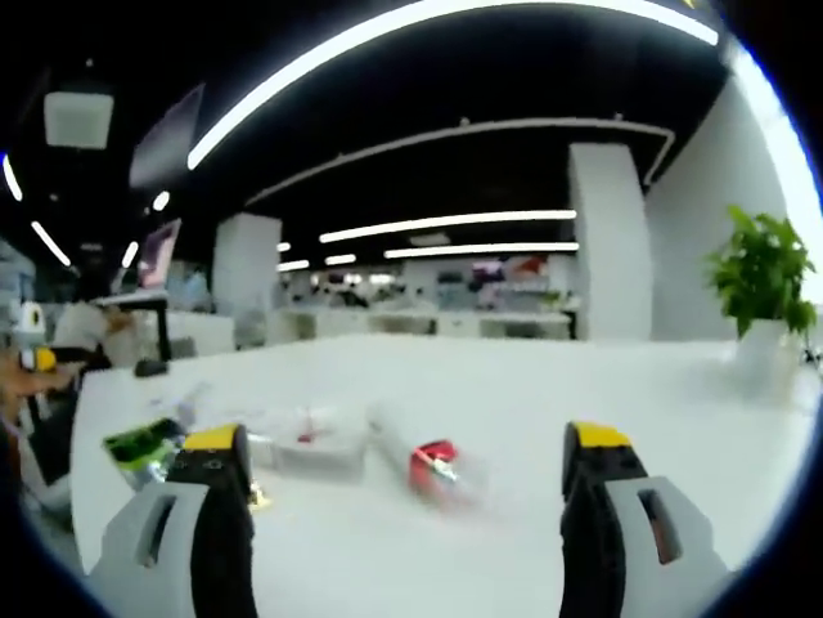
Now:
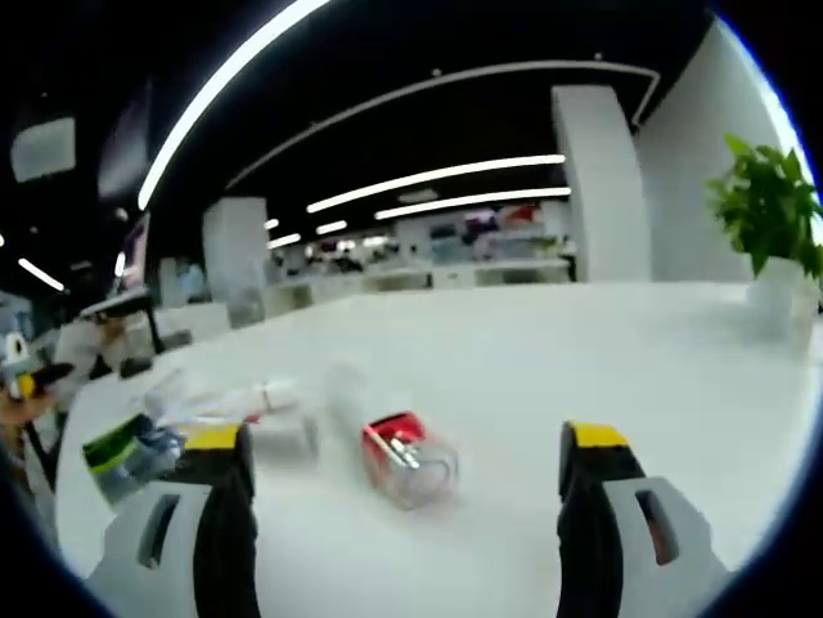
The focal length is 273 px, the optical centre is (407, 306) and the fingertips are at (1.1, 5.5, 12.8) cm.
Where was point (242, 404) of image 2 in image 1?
[283, 425]
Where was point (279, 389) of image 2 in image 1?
[322, 416]
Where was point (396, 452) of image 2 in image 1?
[440, 469]
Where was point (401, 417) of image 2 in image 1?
[441, 444]
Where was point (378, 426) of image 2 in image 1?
[424, 450]
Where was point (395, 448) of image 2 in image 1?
[438, 467]
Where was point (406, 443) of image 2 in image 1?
[447, 462]
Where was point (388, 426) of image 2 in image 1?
[431, 450]
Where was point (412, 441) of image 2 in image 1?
[451, 460]
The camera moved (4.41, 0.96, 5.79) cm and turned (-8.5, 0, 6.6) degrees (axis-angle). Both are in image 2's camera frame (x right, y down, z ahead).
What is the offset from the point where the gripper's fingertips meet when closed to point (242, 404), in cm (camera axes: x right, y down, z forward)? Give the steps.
Match in image 1: (283, 425)
Lens distortion: too large to triangulate
Depth ~ 22.8 cm
Right of the camera ~ -16.9 cm
Down from the camera ~ 10.0 cm
From the fingertips = (right, down, depth) - fingertips = (-16.9, 10.0, 22.8) - (1.1, 5.5, 12.8) = (-18.0, 4.5, 10.0) cm
Between the fingers? no
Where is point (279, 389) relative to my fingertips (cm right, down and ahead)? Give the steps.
Match in image 1: (322, 416)
Lens distortion: too large to triangulate
Depth ~ 24.7 cm
Right of the camera ~ -13.0 cm
Down from the camera ~ 8.4 cm
From the fingertips = (right, down, depth) - fingertips = (-13.0, 8.4, 24.7) - (1.1, 5.5, 12.8) = (-14.1, 2.9, 11.9) cm
Between the fingers? no
